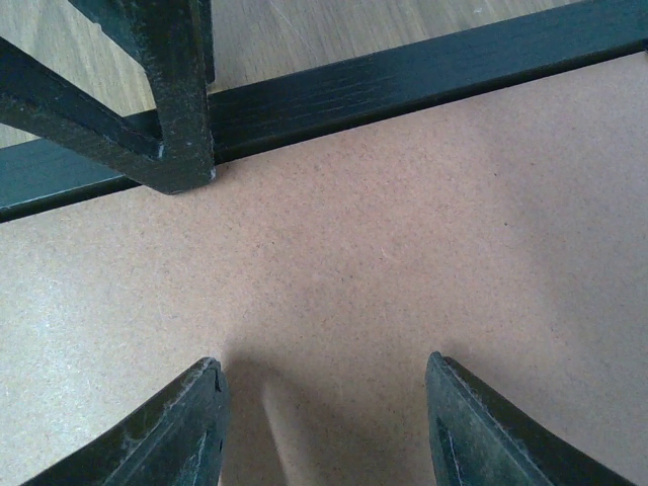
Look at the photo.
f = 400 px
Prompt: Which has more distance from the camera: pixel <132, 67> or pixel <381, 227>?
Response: pixel <132, 67>

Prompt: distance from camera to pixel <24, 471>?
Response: 93mm

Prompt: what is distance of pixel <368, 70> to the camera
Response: 112mm

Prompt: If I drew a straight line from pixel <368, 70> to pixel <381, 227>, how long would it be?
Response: 45mm

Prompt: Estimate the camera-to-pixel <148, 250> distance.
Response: 105mm

